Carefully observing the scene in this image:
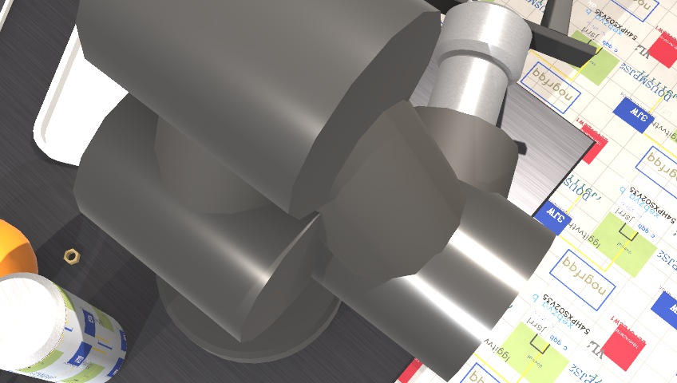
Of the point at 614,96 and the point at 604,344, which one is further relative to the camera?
the point at 614,96

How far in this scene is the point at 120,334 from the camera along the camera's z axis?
0.523m

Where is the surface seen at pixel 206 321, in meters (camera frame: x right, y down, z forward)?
(-0.088, 0.087, 0.510)

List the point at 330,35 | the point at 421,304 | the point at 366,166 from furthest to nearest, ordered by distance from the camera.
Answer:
the point at 421,304
the point at 366,166
the point at 330,35

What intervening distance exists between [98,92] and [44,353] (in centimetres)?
25.3

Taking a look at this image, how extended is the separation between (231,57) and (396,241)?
0.134m

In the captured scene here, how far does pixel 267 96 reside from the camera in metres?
0.267

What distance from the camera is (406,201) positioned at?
1.149 feet

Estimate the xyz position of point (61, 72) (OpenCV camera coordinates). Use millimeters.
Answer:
(-215, -93, 594)

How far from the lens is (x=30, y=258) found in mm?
518

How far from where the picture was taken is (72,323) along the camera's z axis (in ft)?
1.396

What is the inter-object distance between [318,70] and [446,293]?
16.1 cm

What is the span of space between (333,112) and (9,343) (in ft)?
0.825

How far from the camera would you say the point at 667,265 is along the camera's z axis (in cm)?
119.5

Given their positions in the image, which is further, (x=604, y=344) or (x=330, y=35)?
(x=604, y=344)

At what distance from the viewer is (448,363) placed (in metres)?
0.390

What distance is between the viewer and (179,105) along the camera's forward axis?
0.290 metres

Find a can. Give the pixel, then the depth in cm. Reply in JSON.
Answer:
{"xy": [56, 333], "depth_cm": 41.1}
